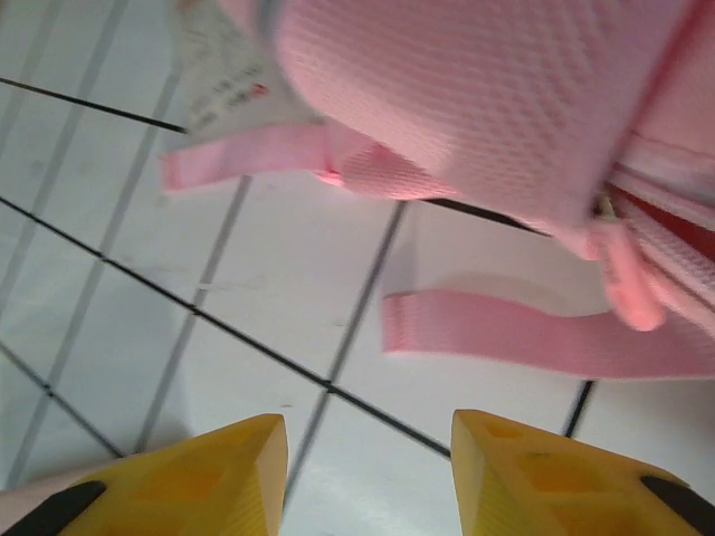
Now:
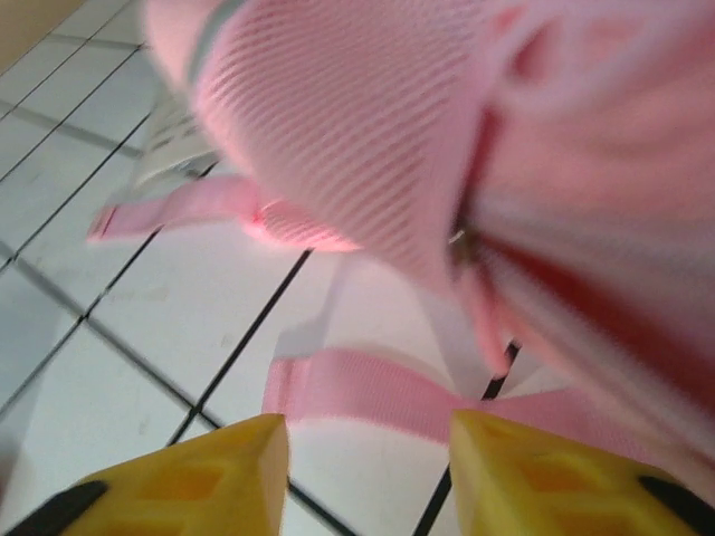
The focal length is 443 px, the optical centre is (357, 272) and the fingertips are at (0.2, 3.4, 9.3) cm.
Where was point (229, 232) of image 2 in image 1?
[308, 193]
